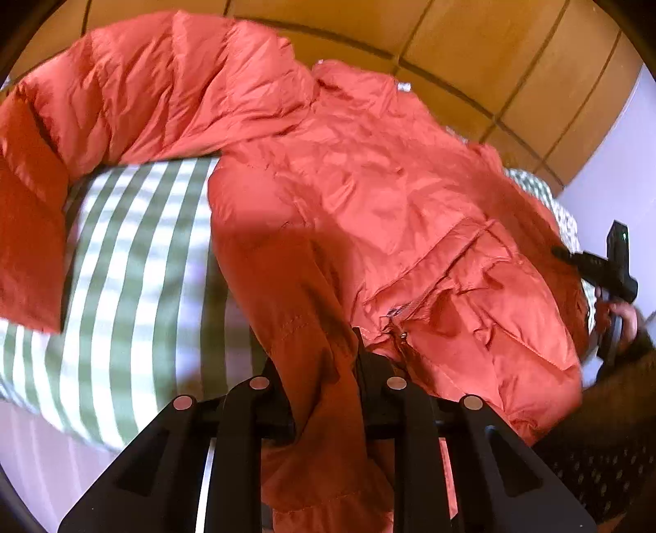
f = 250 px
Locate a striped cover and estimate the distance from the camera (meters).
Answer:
135,267, 0.127m
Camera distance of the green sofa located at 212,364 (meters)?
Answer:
not in view
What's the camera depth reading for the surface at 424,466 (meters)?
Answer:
0.040m
